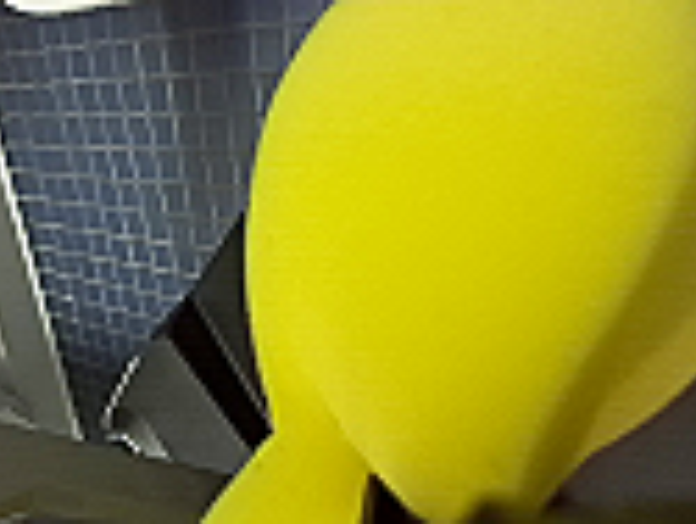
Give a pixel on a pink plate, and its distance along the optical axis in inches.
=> I can't see the pink plate here.
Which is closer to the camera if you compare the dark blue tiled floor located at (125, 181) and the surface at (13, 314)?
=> Out of the dark blue tiled floor located at (125, 181) and the surface at (13, 314), closest to the camera is the dark blue tiled floor located at (125, 181).
